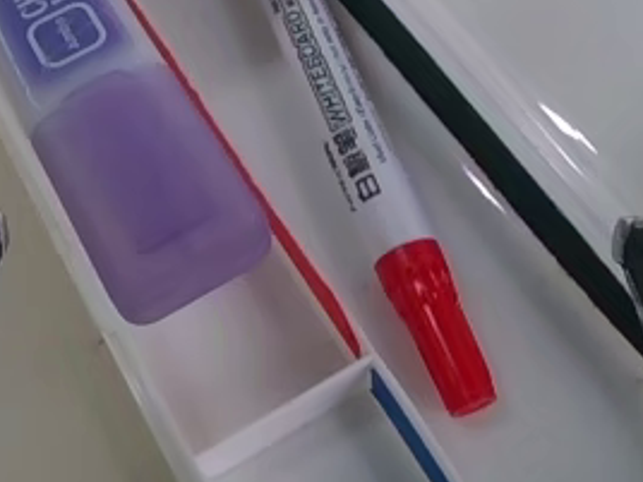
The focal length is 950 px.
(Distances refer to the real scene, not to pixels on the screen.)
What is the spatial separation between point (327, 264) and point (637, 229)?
92 millimetres

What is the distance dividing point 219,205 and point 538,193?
7.4 centimetres

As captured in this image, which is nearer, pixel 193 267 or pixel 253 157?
pixel 193 267

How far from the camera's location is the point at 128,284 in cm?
14.3

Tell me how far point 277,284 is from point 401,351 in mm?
28

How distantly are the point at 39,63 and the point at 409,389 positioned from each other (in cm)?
8.8

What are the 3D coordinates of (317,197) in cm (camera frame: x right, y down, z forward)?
(-0.1, -0.9, 19.4)

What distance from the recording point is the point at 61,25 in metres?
0.151

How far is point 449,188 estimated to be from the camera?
0.196 meters

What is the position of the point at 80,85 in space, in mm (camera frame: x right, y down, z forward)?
(-38, -25, 146)

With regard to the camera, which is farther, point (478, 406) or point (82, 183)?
point (478, 406)

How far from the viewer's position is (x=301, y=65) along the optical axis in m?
0.199

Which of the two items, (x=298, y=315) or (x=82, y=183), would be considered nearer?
(x=82, y=183)

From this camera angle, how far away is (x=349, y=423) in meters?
0.179

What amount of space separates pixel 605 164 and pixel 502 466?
59mm

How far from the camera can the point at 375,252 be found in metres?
0.184

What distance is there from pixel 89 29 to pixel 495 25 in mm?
86

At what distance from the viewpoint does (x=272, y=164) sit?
198mm

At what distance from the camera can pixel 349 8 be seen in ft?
0.689

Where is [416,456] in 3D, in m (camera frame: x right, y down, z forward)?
(0.016, 0.038, 0.174)

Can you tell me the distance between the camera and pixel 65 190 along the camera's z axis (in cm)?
14.6
